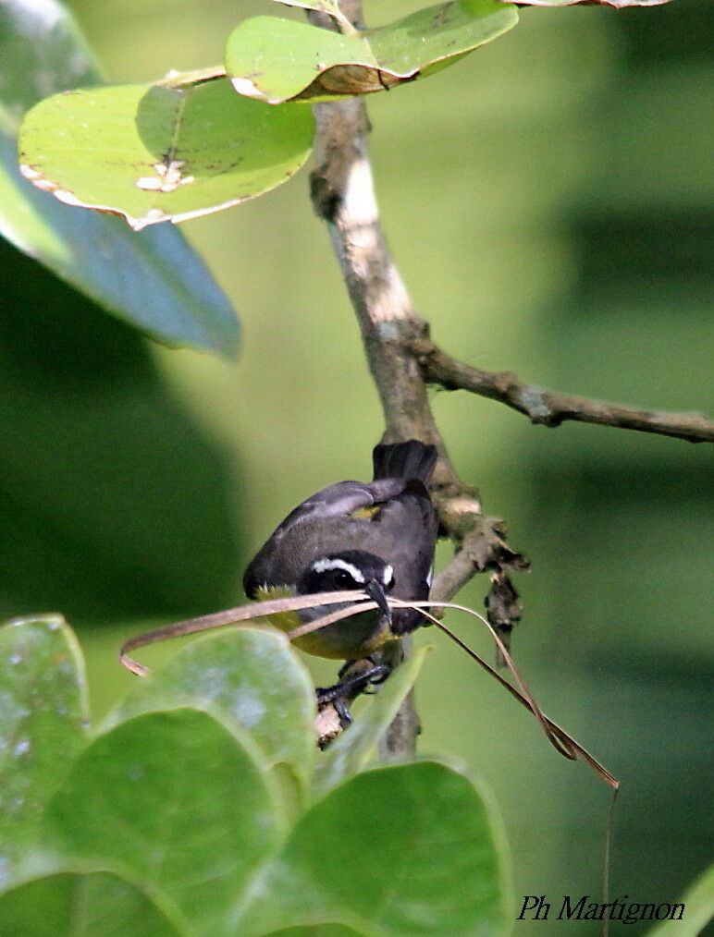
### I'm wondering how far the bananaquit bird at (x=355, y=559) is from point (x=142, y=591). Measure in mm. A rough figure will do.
116

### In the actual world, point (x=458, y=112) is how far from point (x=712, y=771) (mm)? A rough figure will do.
201

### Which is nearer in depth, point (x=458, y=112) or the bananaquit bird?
bananaquit bird

